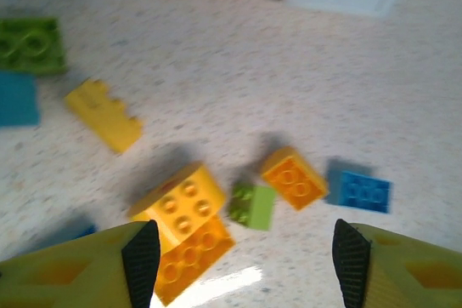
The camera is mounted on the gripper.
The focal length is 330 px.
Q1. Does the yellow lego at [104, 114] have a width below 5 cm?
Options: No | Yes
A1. Yes

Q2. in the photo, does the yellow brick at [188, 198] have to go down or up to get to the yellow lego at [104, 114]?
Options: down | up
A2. up

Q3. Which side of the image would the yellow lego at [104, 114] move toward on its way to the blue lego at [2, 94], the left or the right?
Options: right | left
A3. left

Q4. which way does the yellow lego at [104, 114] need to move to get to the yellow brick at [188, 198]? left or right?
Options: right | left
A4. right

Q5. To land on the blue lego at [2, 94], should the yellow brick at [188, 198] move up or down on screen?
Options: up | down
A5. up

